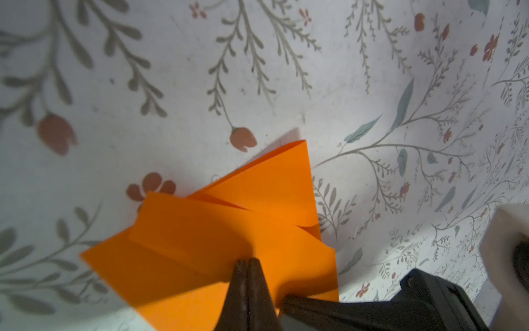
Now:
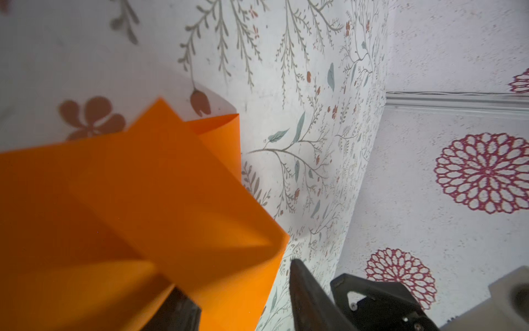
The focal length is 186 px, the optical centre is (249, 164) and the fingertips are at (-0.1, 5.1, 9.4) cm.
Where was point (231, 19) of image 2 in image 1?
[264, 25]
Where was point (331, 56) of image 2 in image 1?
out of view
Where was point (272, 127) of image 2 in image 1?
[349, 124]
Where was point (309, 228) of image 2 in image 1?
[433, 224]
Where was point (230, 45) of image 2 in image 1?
[268, 57]
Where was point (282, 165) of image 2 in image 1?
[373, 163]
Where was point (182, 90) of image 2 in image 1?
[220, 135]
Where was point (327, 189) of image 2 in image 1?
[472, 168]
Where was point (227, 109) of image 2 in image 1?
[276, 131]
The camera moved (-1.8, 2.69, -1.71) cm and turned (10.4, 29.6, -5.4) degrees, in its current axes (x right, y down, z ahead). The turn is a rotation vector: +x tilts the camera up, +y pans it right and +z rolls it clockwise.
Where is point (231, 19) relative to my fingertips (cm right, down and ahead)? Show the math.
Match in image 1: (264, 25)
Lens distortion: small
Corrected for the turn = (264, 25) rotated by (-10.4, -29.6, 5.4) degrees = (178, 62)
Disparity in x = 178 - 231 = -53 px
Pixels from centre = 178 - 249 = -71 px
Depth = (focal length * move right - pixels from centre * move ahead) / disparity = (186 * (-1.8) - (-71) * (-1.71)) / (-53) = (-334.8 - 121.41) / (-53) = -456.21 / (-53) = 8.6 cm
Right of the camera ≈ -0.8 cm
Down from the camera ≈ -6.3 cm
From the fingertips = (right, down, depth) - fingertips = (-0.8, -6.3, 8.6) - (-0.1, 5.1, 9.4) = (-0.7, -11.4, -0.8) cm
Would the fingertips close on that exact spot? no
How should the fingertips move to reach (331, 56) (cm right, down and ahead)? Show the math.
Match in image 1: out of view, so can't triangulate
Depth ≈ 18.2 cm
Right of the camera ≈ 8.1 cm
Down from the camera ≈ -9.9 cm
From the fingertips = (right, down, depth) - fingertips = (8.1, -9.9, 18.2) - (-0.1, 5.1, 9.4) = (8.2, -15.0, 8.8) cm
Would the fingertips close on that exact spot? no
